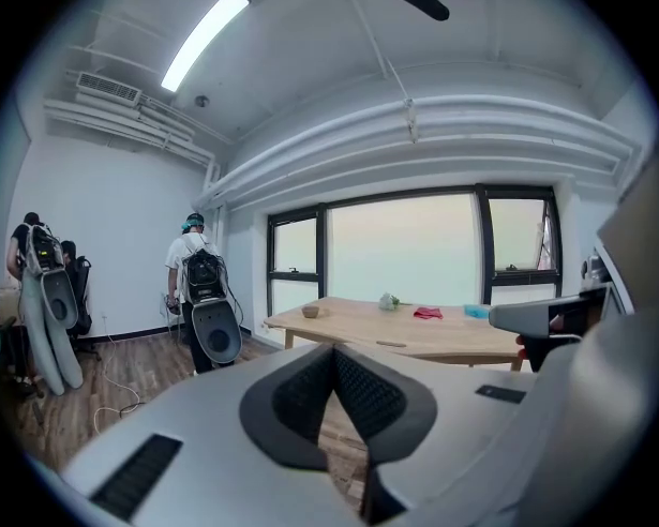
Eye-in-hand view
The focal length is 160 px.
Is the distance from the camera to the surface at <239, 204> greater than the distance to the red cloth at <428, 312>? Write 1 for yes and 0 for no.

1

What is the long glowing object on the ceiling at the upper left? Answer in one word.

Light

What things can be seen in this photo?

There are people wearing backpack-like equipment, a wooden table with a bowl and cloth on it, windows, white pipes and a ceiling light.

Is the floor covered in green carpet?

No, it's brown wood-look flooring.

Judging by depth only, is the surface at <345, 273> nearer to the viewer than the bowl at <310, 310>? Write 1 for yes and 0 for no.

0

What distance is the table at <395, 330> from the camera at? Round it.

0.7 m.

